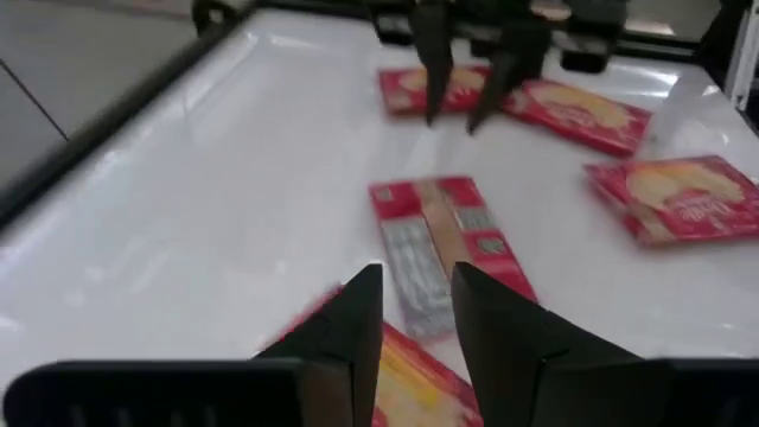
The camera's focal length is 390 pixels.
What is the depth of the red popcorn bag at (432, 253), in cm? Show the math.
True size ≈ 10.3 cm
Opposite edges: (390, 266), (501, 233)
Size in pixels = √((501 − 390)² + (266 − 233)²) = 116 px
Distance from the camera = focal length × true size ÷ size in pixels = 390 × 10.3 ÷ 116 = 34.6 cm
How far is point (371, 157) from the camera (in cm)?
41.6
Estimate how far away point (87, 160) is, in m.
0.391
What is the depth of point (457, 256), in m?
0.319
